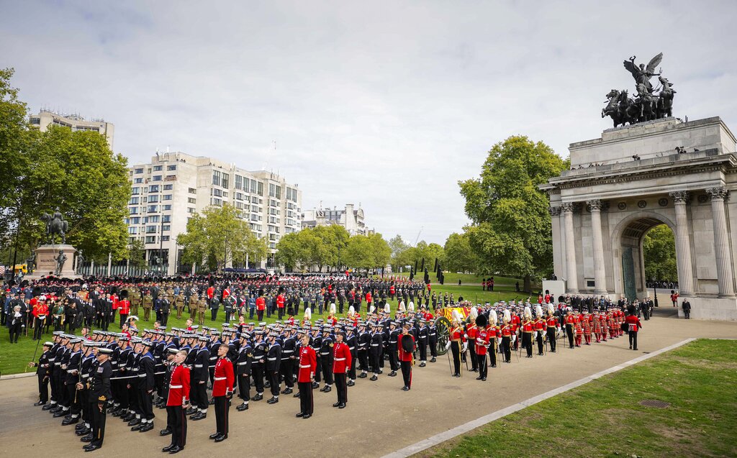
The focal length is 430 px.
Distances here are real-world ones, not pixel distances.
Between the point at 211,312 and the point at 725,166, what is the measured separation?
3941 centimetres

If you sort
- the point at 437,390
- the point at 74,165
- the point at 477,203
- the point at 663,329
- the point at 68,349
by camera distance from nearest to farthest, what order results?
the point at 68,349 < the point at 437,390 < the point at 663,329 < the point at 74,165 < the point at 477,203

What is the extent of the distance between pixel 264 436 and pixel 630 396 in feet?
32.4

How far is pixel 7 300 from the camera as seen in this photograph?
790 inches

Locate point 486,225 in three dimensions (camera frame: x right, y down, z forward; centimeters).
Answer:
(1255, -38, 4538)

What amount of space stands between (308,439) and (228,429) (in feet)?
6.47

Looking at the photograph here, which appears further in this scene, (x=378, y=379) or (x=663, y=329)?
(x=663, y=329)

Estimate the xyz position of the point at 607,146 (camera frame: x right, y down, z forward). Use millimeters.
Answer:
(22420, -7754, 40094)

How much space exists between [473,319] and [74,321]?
1840cm

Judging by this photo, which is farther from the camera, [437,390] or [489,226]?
[489,226]

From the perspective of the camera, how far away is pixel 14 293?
21.8 meters

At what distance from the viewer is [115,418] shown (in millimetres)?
10930

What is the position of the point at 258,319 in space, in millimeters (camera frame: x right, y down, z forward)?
(-7069, 5841, 27562)

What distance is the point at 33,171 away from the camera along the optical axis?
36.2 meters

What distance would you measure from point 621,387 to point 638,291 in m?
34.6

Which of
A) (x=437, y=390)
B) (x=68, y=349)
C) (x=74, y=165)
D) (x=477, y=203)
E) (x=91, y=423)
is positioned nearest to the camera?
(x=91, y=423)

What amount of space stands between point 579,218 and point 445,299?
1612cm

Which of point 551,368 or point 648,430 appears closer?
point 648,430

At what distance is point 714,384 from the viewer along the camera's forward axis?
1309 cm

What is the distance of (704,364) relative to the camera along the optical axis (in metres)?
15.9

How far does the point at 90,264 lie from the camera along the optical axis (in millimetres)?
75250

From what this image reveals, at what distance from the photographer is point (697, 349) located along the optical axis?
18984 millimetres

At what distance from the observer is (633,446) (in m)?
8.47
